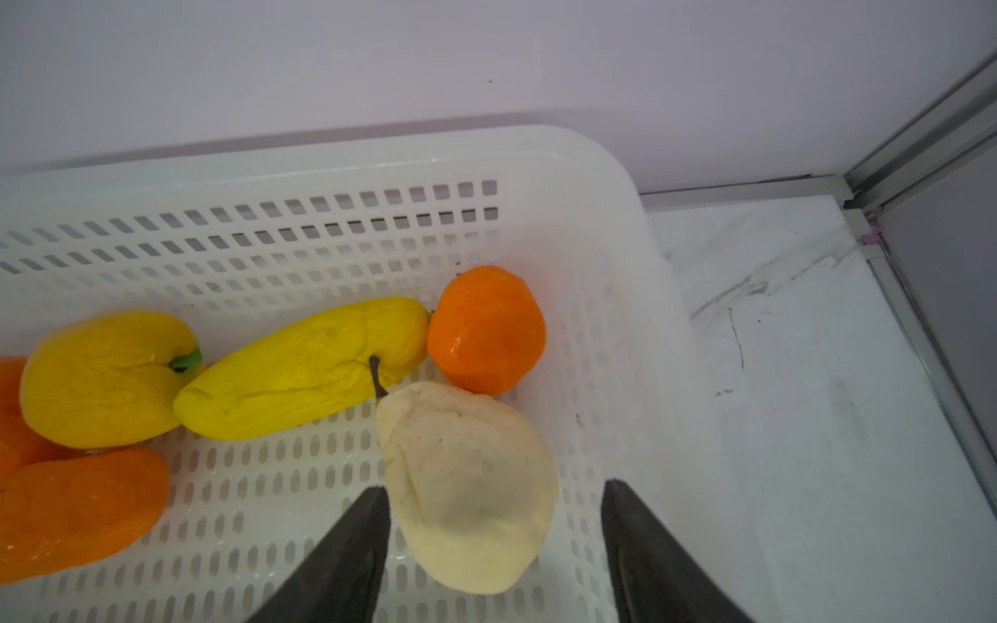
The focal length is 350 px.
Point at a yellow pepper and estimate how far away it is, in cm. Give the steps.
Position in the image: (102, 377)
Endpoints: (98, 316), (123, 445)
Size in the image = √((123 − 98)² + (445 − 316)²) = 131 px
Real size ≈ 5.7 cm
Depth = focal length × real size ÷ size in the image = 350 × 5.7 ÷ 131 = 15.2 cm
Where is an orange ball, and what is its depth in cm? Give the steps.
Position in the image: (486, 328)
Endpoints: (438, 306), (540, 357)
Size in the image = √((540 − 438)² + (357 − 306)²) = 114 px
Real size ≈ 5.6 cm
Depth = focal length × real size ÷ size in the image = 350 × 5.6 ÷ 114 = 17.2 cm
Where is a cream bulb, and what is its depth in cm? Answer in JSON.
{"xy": [468, 486], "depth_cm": 12.6}
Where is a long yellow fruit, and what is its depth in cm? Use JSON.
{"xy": [302, 372], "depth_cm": 16.3}
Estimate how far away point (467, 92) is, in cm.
19.0
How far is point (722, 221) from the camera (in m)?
0.249
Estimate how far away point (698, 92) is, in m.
0.205
